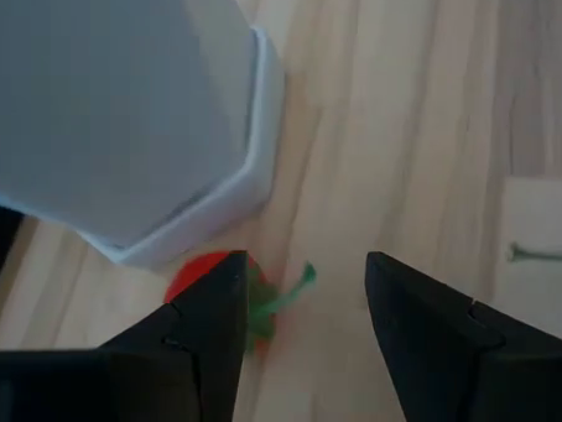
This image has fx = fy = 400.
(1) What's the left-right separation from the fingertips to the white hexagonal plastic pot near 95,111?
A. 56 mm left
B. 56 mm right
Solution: A
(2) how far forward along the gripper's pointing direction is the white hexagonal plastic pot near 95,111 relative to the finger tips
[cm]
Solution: 0.9 cm
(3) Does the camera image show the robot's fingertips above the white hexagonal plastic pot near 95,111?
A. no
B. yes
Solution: A
